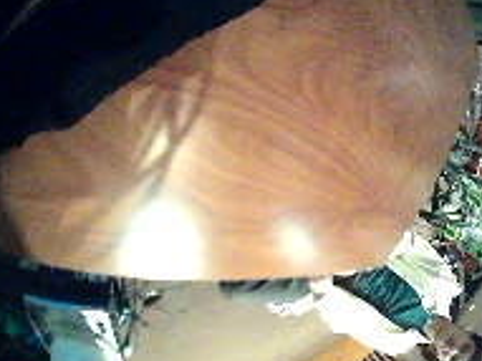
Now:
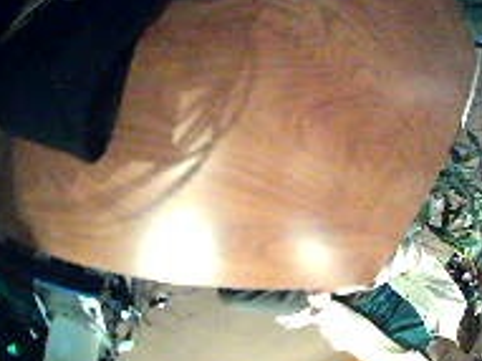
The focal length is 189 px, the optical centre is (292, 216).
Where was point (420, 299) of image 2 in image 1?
[416, 279]
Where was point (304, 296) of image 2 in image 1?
[306, 283]
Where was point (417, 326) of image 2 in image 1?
[415, 306]
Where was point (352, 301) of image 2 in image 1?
[352, 285]
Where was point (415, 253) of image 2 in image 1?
[410, 236]
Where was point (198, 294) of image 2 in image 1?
[191, 288]
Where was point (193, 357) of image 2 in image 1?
[188, 353]
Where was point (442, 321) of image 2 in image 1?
[438, 300]
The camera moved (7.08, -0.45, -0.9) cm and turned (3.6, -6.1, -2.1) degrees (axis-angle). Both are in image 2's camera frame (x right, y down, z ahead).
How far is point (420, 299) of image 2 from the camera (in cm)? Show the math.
Match in image 1: (416, 279)
Lens distortion: too large to triangulate
Depth by eye ≈ 58.5 cm
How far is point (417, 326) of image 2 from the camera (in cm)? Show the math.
Match in image 1: (415, 306)
Lens distortion: too large to triangulate
Depth by eye ≈ 56.5 cm
